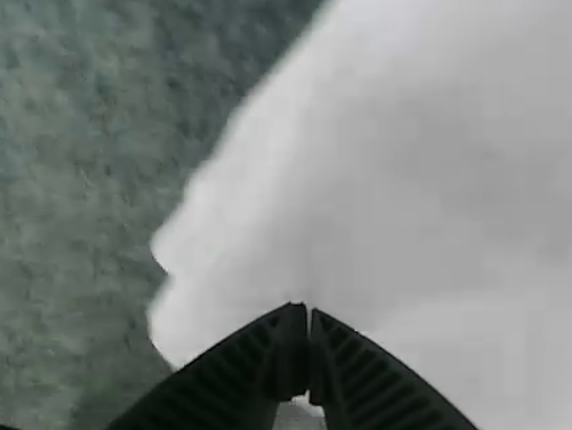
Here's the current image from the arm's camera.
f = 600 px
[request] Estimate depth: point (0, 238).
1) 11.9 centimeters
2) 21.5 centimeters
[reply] 2) 21.5 centimeters
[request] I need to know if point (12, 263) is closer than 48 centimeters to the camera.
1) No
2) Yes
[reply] 2) Yes
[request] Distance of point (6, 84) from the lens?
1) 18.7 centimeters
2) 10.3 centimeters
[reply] 1) 18.7 centimeters
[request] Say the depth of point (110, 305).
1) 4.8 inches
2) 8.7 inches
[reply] 2) 8.7 inches
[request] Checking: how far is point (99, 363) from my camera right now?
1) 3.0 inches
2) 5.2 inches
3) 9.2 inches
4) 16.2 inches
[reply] 3) 9.2 inches
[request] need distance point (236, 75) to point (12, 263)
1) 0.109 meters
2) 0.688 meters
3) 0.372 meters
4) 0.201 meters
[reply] 1) 0.109 meters
